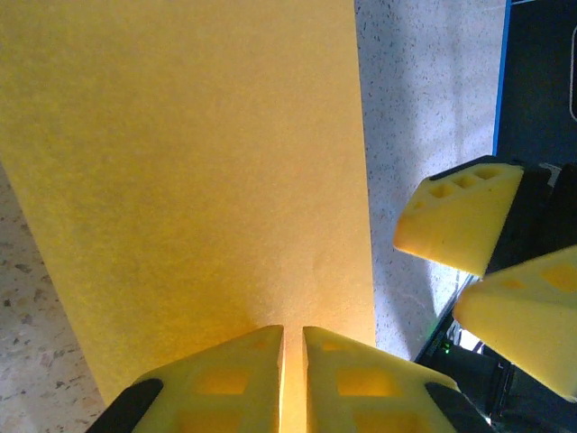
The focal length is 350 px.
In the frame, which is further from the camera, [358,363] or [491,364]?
[491,364]

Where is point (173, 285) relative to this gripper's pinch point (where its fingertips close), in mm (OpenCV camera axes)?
(-44, -8, 37)

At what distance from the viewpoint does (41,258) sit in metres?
0.10

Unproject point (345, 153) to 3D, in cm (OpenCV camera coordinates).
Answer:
(3.4, -3.6, 20.6)

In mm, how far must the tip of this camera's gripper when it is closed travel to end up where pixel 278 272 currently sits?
81

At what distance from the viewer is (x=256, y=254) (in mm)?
160

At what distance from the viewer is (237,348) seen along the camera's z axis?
0.250 feet

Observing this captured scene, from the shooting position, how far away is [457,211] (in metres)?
0.16

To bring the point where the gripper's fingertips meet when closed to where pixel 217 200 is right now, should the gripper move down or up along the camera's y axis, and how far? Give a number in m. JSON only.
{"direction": "up", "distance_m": 0.040}

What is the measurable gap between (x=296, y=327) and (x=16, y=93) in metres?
0.15

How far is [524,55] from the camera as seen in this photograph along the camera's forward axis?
1.734 ft

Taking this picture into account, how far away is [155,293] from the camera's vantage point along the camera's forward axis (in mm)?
125

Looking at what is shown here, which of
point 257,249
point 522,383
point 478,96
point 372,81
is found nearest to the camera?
point 257,249

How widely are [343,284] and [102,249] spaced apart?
0.15 m

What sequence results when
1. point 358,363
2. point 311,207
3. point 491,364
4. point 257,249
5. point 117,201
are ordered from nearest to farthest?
point 358,363 → point 117,201 → point 257,249 → point 311,207 → point 491,364

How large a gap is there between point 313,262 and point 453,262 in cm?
7.1

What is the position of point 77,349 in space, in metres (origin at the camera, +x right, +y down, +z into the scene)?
(-0.065, 0.041, 0.108)

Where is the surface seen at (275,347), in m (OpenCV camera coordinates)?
(-0.003, 0.029, 0.077)

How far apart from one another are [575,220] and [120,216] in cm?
18.3

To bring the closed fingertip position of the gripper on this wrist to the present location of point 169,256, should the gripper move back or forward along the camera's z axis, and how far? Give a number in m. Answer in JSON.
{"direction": "forward", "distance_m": 0.034}

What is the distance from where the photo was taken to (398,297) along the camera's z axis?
1.023 ft

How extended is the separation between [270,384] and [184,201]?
8.2 cm

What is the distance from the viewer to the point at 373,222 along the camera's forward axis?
251 millimetres

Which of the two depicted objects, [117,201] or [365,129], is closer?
[117,201]

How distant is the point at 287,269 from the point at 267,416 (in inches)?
4.80

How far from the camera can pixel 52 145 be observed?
9.5 centimetres
